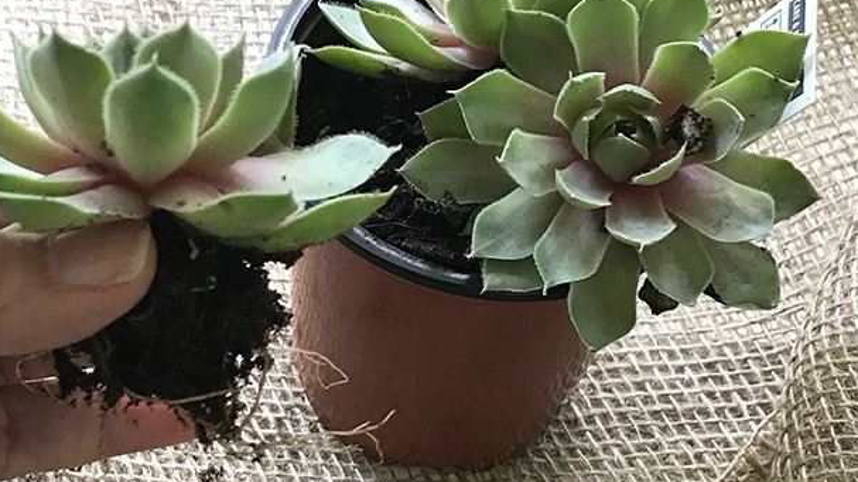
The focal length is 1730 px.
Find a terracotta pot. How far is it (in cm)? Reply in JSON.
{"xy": [419, 320], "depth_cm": 38.1}
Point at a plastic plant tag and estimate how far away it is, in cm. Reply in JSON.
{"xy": [803, 26], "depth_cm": 36.4}
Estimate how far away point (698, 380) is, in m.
0.448
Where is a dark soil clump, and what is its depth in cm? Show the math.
Pixel: (185, 334)
Opposite edges: (99, 400), (296, 256)
Apparent span = sqrt((296 - 99)**2 + (400 - 256)**2) = 244 px
Actual span ~ 4.7 cm
Distance = focal length * actual span / apparent span = 1730 * 4.7 / 244 = 33.3 cm
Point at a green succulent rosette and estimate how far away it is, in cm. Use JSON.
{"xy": [163, 144], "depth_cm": 29.6}
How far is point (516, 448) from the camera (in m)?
0.436
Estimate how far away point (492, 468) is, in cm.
43.8
